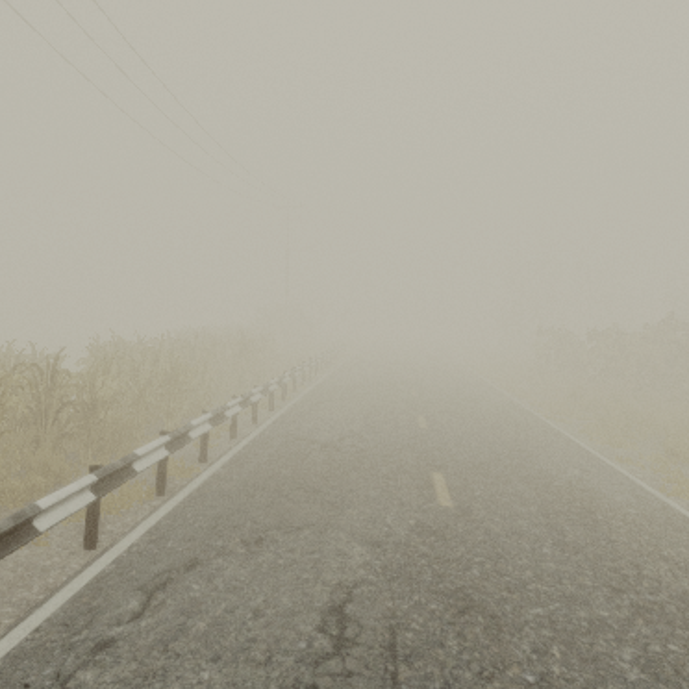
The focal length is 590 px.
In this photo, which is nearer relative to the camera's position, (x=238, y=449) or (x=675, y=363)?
(x=238, y=449)

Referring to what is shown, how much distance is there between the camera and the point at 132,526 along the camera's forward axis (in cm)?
739

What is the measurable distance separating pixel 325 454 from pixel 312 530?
3.88 meters

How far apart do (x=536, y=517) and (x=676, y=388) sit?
19911 millimetres

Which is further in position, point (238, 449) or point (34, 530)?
point (238, 449)

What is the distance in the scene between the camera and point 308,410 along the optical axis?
16275mm

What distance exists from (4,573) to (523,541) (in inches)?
223

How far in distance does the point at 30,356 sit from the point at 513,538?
12057 mm

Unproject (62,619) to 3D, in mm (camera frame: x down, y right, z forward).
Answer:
(2231, -2340, 5007)

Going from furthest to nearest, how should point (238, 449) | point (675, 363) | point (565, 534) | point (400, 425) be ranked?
point (675, 363)
point (400, 425)
point (238, 449)
point (565, 534)

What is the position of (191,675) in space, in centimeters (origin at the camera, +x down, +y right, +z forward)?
(227, -109, 437)

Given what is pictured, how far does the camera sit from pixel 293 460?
10633 millimetres

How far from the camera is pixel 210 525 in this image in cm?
730

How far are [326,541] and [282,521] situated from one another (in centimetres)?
81

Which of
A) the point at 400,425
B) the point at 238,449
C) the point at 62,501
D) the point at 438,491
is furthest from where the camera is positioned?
the point at 400,425

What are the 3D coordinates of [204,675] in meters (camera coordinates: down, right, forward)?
(2.27, -1.00, 4.38)

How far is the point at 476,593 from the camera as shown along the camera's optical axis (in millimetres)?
5967

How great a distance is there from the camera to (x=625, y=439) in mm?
15786

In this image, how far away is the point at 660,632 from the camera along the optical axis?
5.63m

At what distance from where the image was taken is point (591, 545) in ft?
25.0

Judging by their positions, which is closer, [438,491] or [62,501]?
[62,501]
